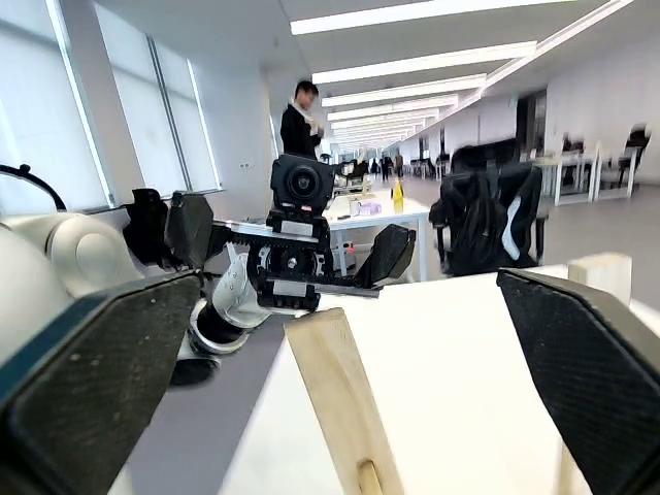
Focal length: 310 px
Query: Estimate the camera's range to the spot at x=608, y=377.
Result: 57 millimetres
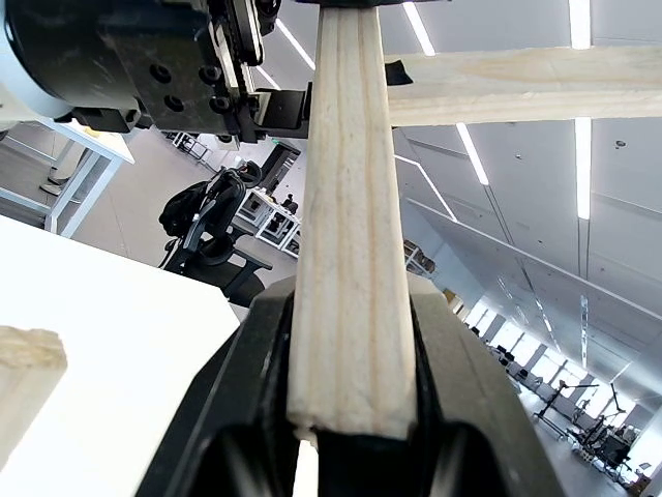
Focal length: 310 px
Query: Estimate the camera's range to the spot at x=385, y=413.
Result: 61 millimetres
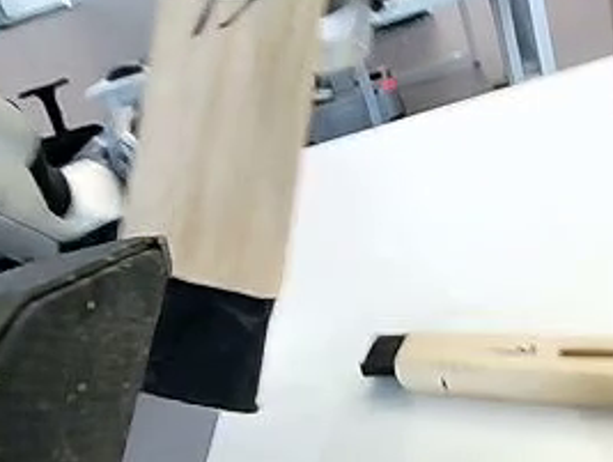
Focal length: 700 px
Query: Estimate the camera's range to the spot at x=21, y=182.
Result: 372 millimetres
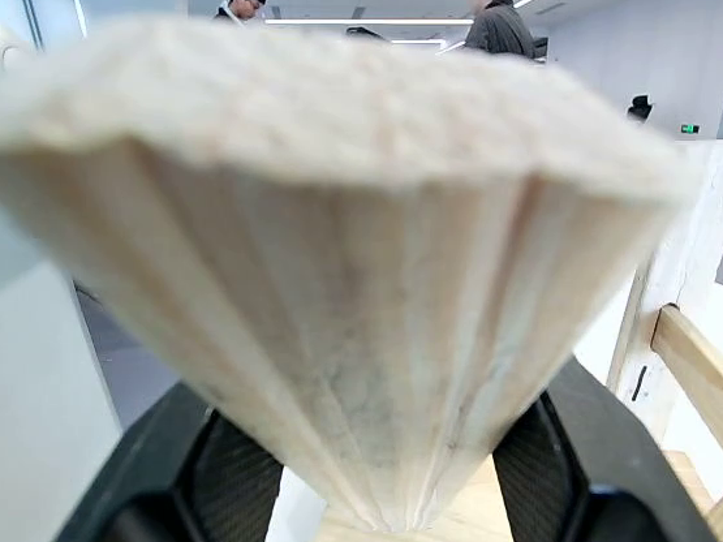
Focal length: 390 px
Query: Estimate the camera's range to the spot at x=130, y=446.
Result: 61 millimetres
